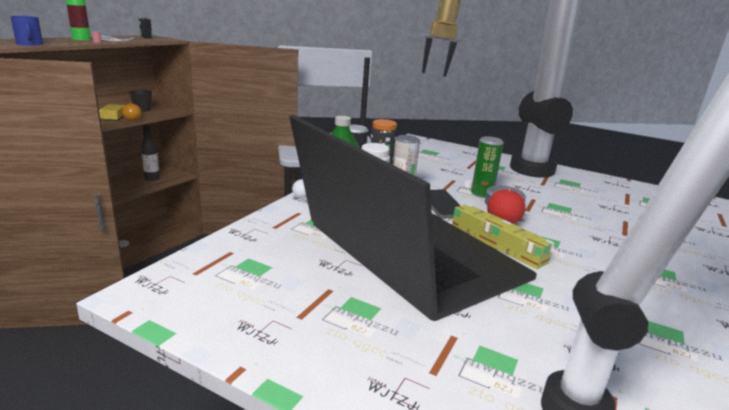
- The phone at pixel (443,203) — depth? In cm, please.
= 104.2
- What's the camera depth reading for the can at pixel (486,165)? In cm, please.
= 107.5
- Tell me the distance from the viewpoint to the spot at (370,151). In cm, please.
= 98.2
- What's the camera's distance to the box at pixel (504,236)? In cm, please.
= 86.4
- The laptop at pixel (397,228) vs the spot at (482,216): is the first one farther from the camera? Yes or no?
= no
